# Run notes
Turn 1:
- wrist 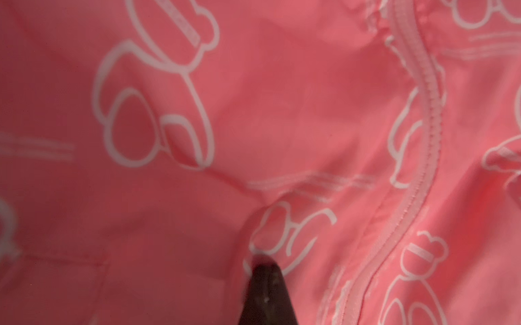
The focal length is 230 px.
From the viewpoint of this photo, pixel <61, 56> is 6.1 centimeters away.
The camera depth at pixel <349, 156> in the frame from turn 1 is 9.3 centimeters.
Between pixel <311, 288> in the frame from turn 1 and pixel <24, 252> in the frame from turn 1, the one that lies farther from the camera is pixel <311, 288> in the frame from turn 1.
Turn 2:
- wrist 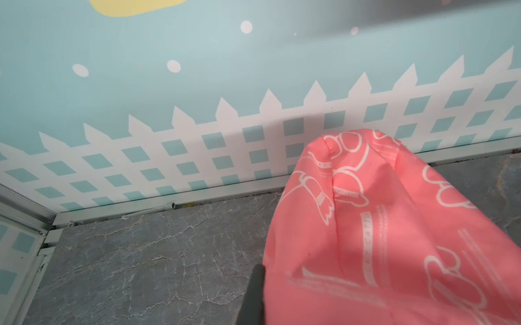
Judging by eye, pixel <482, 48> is 26.7 centimeters from the camera.
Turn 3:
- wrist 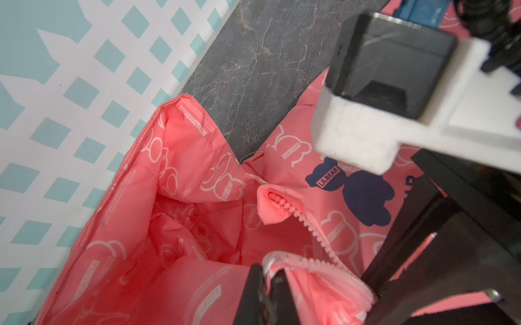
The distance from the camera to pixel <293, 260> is 10.1 centimeters.
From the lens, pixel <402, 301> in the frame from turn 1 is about 12.2 centimeters away.
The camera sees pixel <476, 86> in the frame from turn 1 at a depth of 8.9 centimeters.
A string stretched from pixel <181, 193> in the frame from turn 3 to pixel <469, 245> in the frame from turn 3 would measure 21.7 centimeters.
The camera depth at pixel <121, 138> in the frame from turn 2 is 31.0 centimeters.
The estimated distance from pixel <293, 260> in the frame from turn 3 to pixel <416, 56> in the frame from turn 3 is 8.5 centimeters.
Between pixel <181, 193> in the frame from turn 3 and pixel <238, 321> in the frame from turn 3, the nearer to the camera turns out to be pixel <238, 321> in the frame from turn 3.
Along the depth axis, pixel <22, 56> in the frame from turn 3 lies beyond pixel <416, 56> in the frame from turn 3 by 18.3 centimeters.
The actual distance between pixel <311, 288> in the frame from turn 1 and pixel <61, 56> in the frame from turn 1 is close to 12.1 centimeters.
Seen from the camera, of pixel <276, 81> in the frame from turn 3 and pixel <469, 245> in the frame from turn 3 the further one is pixel <276, 81> in the frame from turn 3.
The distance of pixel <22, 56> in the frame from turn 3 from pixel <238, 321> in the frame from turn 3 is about 35.1 centimeters.
